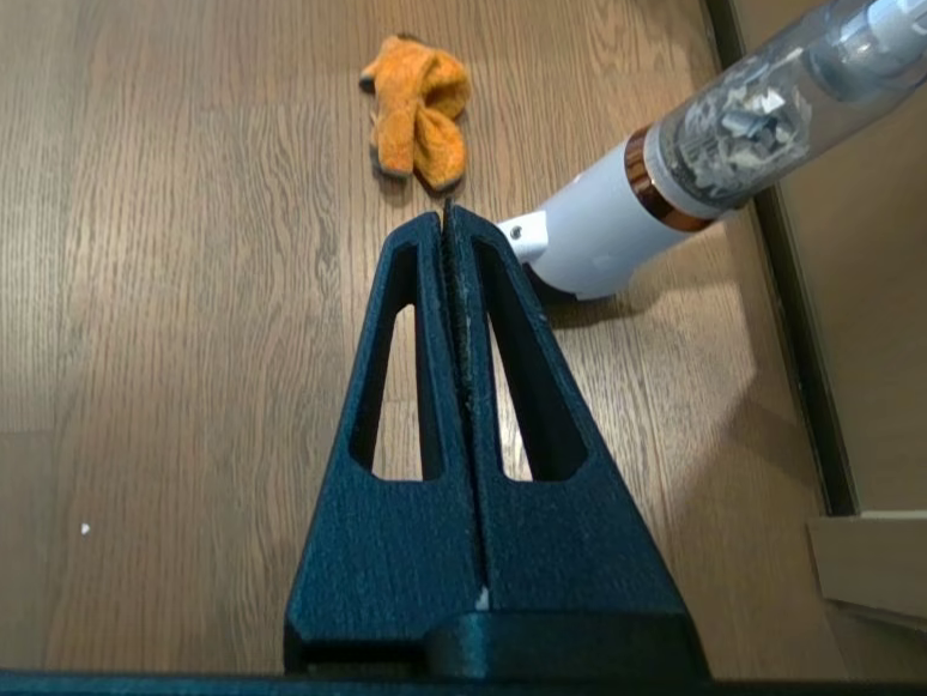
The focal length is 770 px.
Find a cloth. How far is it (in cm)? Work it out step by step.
Position in the image: (418, 112)
Edges: (410, 177), (417, 40)
Size in the image = sqrt((417 - 410)^2 + (177 - 40)^2) = 137 px
True size: about 12.8 cm
Depth = focal length * true size / size in the image = 770 * 12.8 / 137 = 71.9 cm
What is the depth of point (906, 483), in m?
0.50
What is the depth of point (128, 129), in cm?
74.7
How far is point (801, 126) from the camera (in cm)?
40.0
